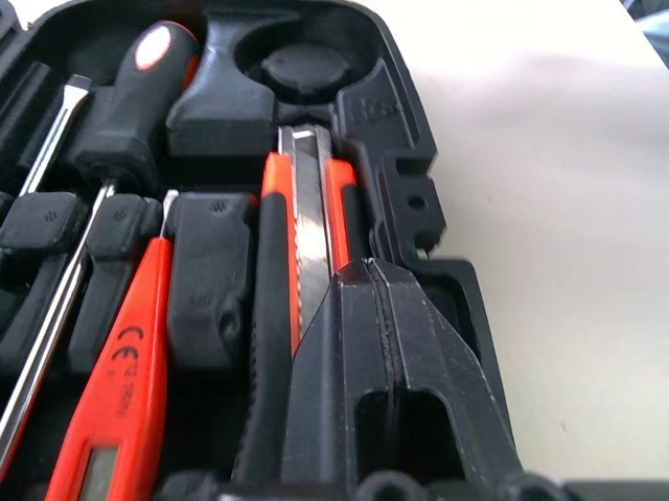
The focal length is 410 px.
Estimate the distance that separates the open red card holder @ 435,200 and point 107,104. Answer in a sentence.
I can't spot any open red card holder.

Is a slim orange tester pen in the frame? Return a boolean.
true

